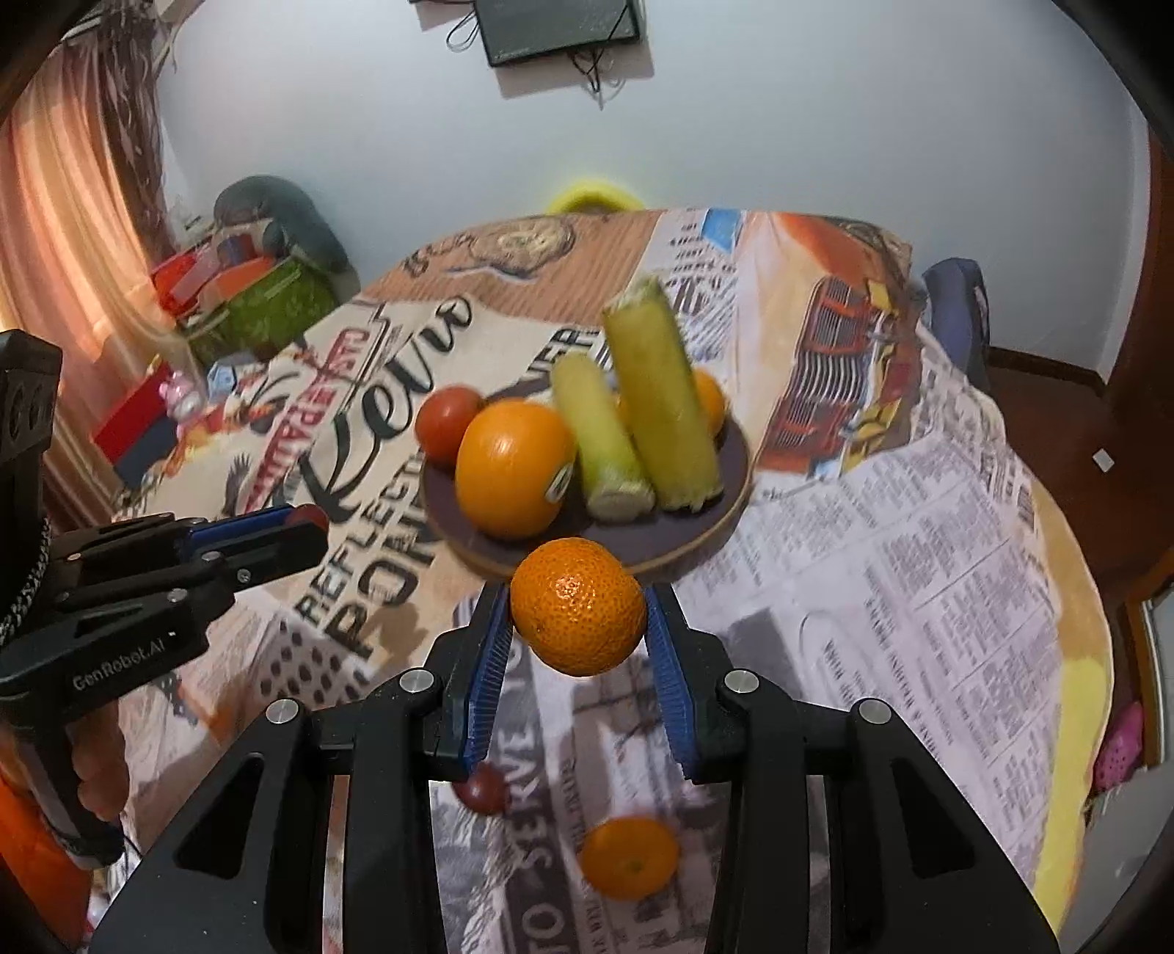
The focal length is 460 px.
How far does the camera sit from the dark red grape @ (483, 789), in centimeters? 14.1 centimeters or so.
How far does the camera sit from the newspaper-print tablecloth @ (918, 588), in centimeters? 17.1 centimeters or so.
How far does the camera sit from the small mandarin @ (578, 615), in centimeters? 10.1 centimeters or so.
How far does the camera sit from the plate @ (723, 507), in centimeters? 21.4 centimeters or so.
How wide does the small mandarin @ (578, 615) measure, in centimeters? roughly 3.6 centimeters
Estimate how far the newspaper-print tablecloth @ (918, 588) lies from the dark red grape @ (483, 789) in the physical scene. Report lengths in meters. It's about 0.215 meters.
